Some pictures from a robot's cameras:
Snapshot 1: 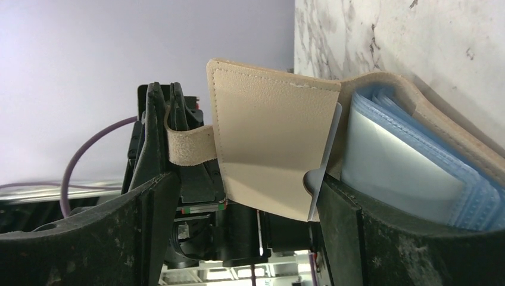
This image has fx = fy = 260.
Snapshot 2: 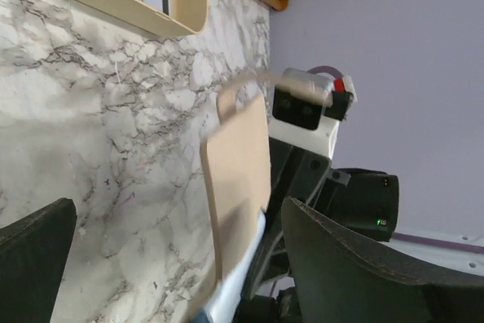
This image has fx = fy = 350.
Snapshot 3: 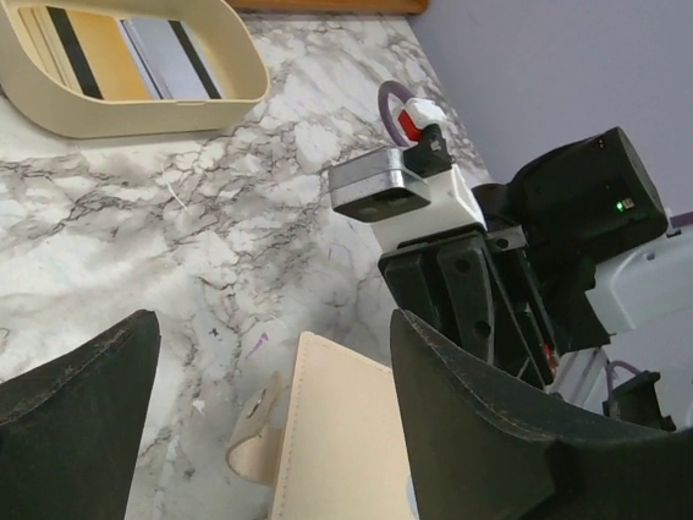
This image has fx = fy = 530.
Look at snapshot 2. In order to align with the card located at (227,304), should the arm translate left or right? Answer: Right!
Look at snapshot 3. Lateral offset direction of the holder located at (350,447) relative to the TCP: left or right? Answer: Pretty sure it's right.
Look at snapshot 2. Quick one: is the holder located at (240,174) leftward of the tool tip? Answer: no
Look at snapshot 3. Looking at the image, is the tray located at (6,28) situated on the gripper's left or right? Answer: Left, that's it.
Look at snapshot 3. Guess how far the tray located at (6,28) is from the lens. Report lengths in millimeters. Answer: Its depth is about 266 millimetres.
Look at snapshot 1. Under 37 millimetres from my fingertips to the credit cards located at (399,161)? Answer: no
